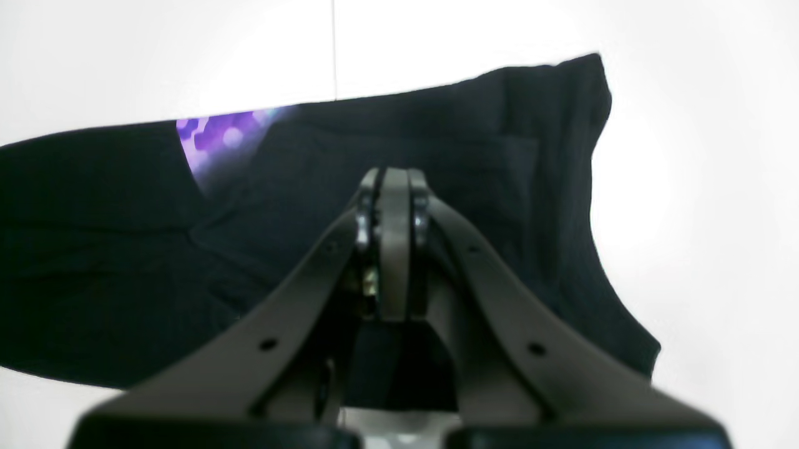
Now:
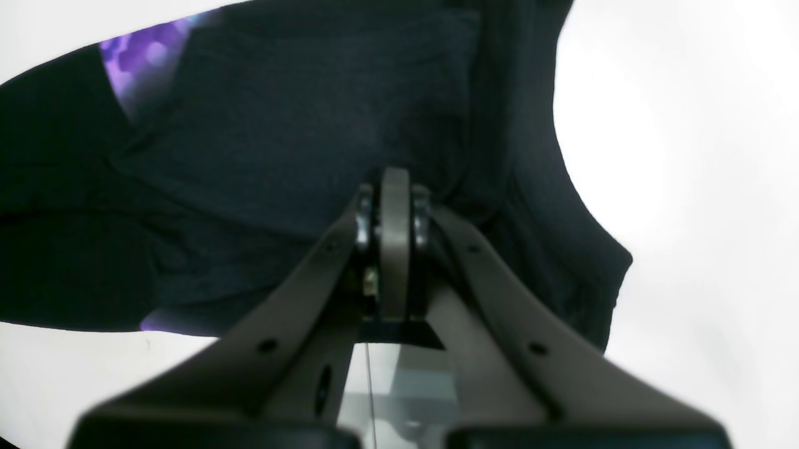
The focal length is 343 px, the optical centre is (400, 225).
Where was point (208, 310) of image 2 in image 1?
hidden
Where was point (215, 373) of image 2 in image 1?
on the gripper
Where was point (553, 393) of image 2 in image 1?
on the gripper
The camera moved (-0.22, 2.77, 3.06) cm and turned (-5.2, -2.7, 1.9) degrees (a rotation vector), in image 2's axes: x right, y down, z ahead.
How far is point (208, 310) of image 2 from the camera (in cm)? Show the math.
Match in image 1: hidden, so can't triangulate
Estimated depth: about 19.3 cm
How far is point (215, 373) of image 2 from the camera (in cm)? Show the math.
Match in image 1: it moves with the camera, so can't triangulate
Estimated depth: about 5.2 cm
